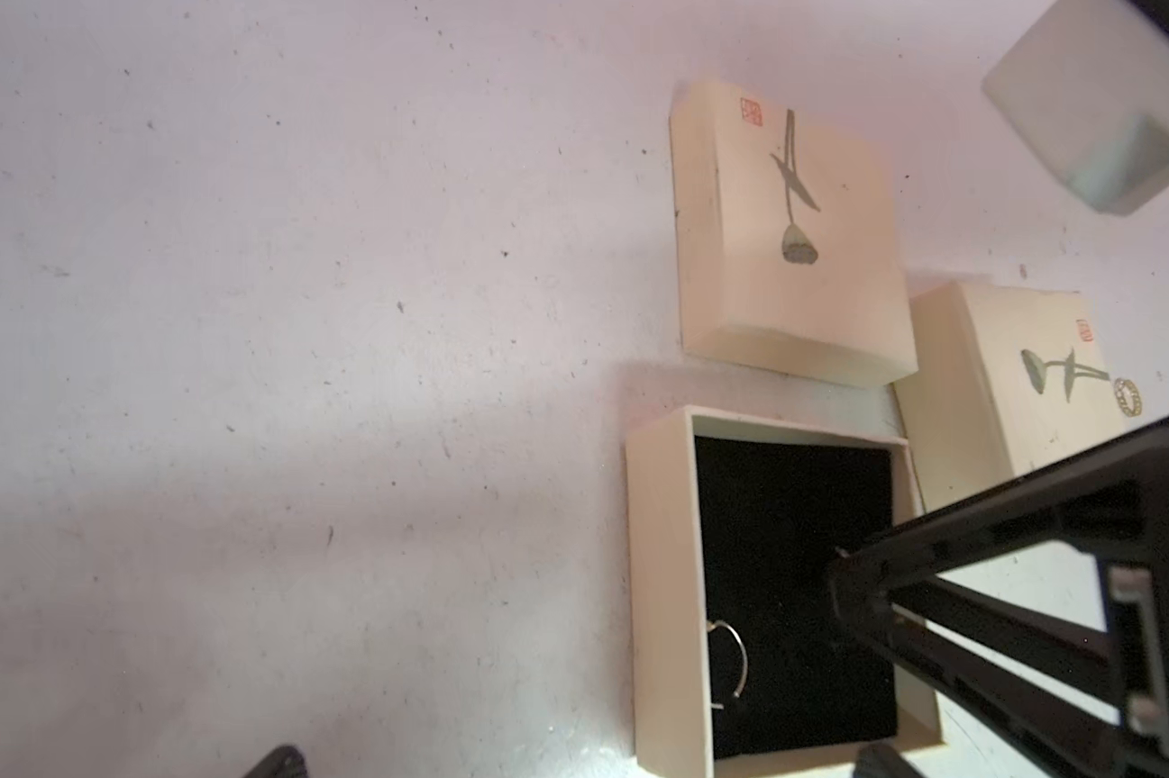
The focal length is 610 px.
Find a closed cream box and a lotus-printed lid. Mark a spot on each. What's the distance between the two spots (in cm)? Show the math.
Closed cream box: pixel (1022, 380), depth ≈ 21.9 cm
Lotus-printed lid: pixel (786, 235), depth ≈ 20.2 cm
Offset in the image plane ≈ 10.1 cm
Depth offset = 21.9 - 20.2 = 1.7 cm
Distance = √(offset in the image plane² + depth offset²) = √(10.1² + 1.7²) = 10.2 cm
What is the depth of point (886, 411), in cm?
24.0
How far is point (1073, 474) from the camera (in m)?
0.108
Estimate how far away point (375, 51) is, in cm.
17.4
